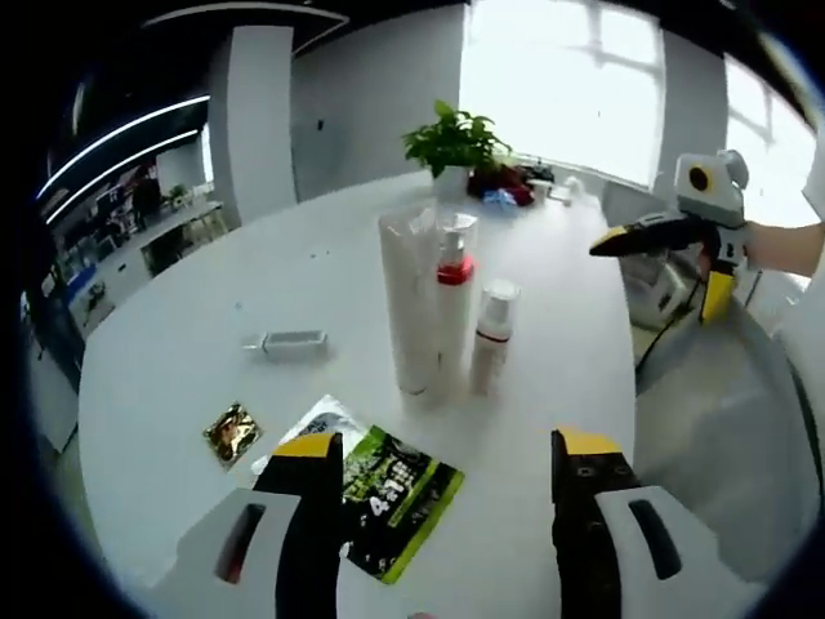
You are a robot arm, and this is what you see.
Which side of the small white bottle seen at (494,332), right or left in the camera view, faces away from the gold packet seen at (236,431)?
Options: right | left
Answer: right
From the camera's view, a person staring at the gold packet seen at (236,431) hears 'look at the tall white squeeze tube seen at (407,231)'. Which way do they turn, left or right?
Options: right | left
Answer: right
Sweeping your gaze down the frame from its upper edge, which would you notice first, the tall white squeeze tube seen at (407,231) or the gold packet seen at (236,431)?
Options: the gold packet | the tall white squeeze tube
Answer: the tall white squeeze tube
